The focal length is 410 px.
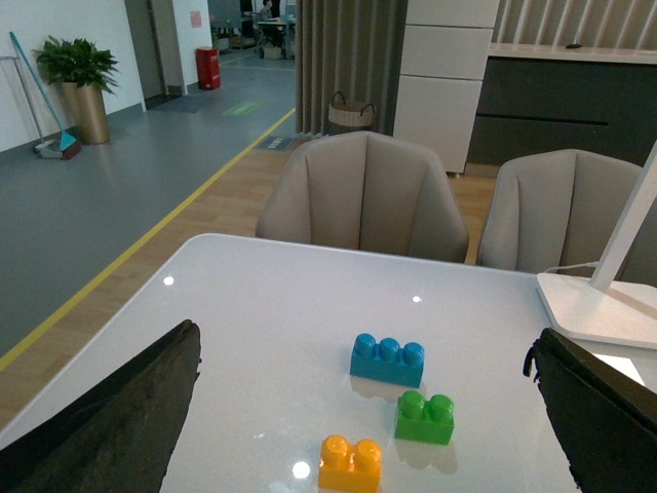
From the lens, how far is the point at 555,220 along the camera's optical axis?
0.879 meters

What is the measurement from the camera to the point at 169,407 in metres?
0.084

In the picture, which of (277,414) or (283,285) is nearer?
(277,414)

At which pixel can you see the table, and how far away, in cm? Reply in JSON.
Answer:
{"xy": [267, 340], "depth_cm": 61.7}

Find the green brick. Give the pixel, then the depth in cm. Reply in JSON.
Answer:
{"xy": [425, 419], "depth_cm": 45.1}

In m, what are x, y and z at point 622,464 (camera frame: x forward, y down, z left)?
(0.073, 0.038, -0.053)

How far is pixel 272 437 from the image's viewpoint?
0.475 meters

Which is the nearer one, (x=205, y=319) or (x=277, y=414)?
(x=277, y=414)

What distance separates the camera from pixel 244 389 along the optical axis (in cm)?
53.4

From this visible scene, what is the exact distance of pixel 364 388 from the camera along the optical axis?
54.1cm

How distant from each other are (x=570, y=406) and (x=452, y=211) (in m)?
0.804

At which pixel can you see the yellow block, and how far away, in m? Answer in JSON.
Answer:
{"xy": [350, 462], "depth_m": 0.399}

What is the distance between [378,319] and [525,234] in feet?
1.401

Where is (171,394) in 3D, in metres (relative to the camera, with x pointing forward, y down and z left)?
(0.085, 0.030, 0.032)

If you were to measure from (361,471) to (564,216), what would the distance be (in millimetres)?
742

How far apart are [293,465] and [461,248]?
579 millimetres

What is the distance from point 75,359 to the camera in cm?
56.6

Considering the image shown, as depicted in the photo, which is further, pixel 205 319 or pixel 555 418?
pixel 205 319

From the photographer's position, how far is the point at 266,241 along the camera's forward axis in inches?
35.10

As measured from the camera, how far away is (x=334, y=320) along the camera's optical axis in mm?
660
